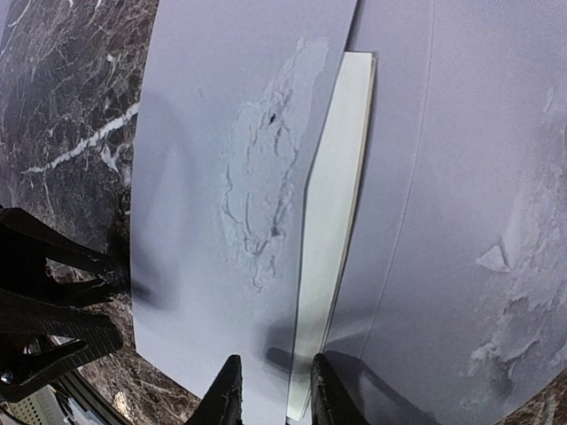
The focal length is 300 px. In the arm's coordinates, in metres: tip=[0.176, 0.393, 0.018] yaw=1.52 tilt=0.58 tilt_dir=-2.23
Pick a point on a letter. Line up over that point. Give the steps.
Letter: at (332, 221)
Going straight down, the gripper lands at: (285, 357)
Gap right in the picture ≈ 0.014 m
Gap up in the picture ≈ 0.050 m
Picture right, in the arm's axes = (cos(yaw), sin(yaw)) = (cos(1.52), sin(1.52)) = (0.051, 0.999)
Picture up, in the arm's axes = (-sin(yaw), cos(yaw)) = (-0.999, 0.051)
Move = gap right * picture right + gap up * picture up = 0.014 * (0.051, 0.999) + 0.050 * (-0.999, 0.051) = (-0.049, 0.017) m
Goal = tip + move = (0.176, 0.393) + (-0.049, 0.017) = (0.127, 0.410) m
Length of the move = sqrt((-0.049)^2 + 0.017^2) = 0.052 m
Already lined up (within 0.02 m)? 0.052 >= 0.02, so no
